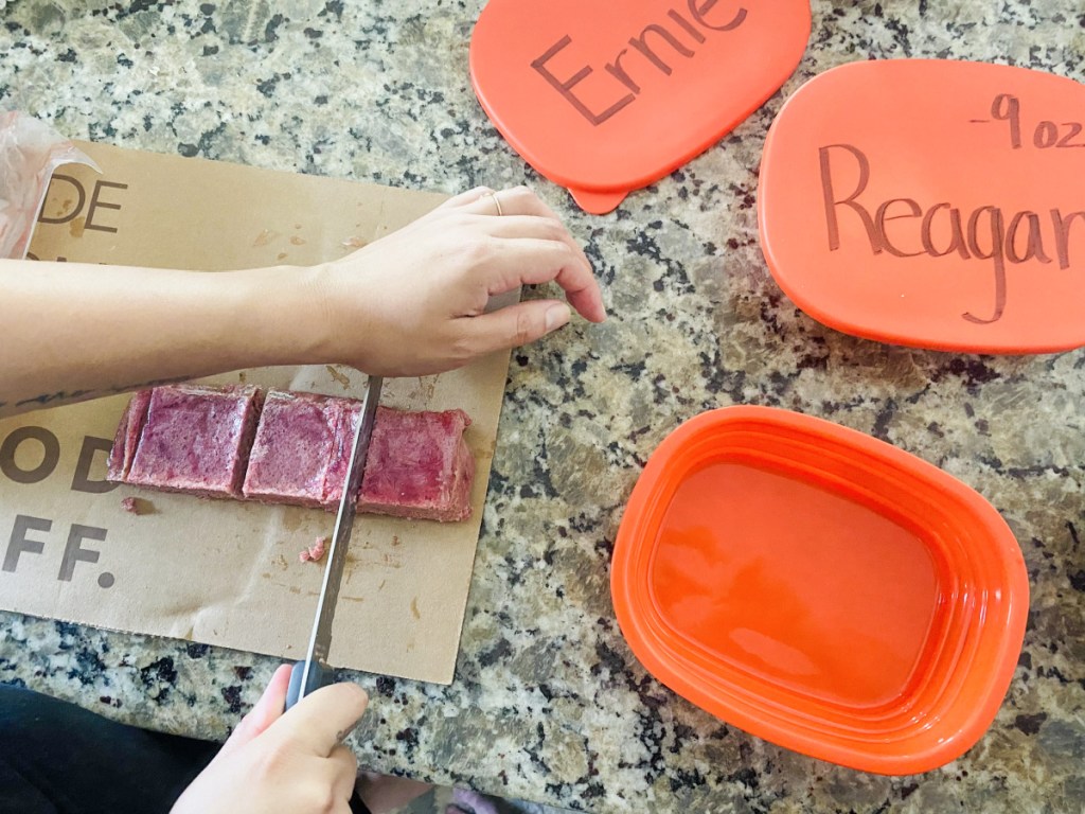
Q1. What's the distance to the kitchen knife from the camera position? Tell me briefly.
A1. 526 millimeters from the camera.

